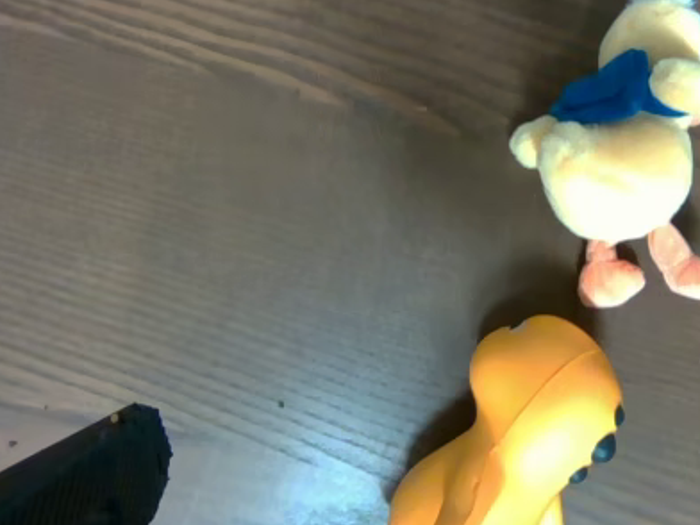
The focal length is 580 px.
how far left or right do the fingers have to go to be in line with the soft toy at (608, 150)
[millimetres]
Answer:
Right by 74 millimeters
Depth to the soft toy at (608, 150), please. [millimetres]
Answer:
241 millimeters
